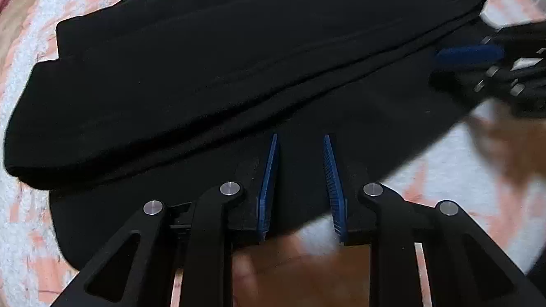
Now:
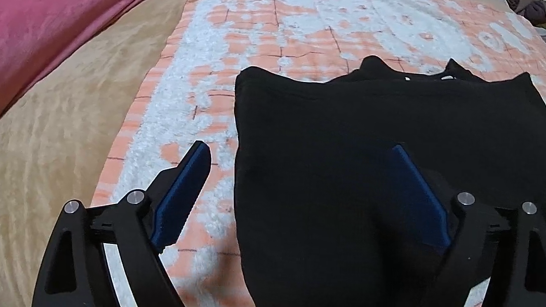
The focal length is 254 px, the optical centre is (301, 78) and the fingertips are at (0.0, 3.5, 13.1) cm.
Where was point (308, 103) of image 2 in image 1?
[107, 16]
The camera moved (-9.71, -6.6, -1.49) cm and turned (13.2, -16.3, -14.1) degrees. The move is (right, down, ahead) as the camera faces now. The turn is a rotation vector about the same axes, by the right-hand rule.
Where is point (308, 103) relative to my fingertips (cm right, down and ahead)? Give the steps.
In image 1: (107, 16)
Lens distortion: too large to triangulate
Estimated depth: about 22.4 cm
Right of the camera = (x - centre x) * depth / focal length = (308 - 301) * 22.4 / 254 = 0.6 cm
Down from the camera = (y - centre y) * depth / focal length = (103 - 78) * 22.4 / 254 = 2.2 cm
Offset = (right, down, depth) - fingertips = (0.6, 2.2, 22.4) - (0.0, 3.5, 13.1) = (0.6, -1.3, 9.3) cm
Between the fingers? no
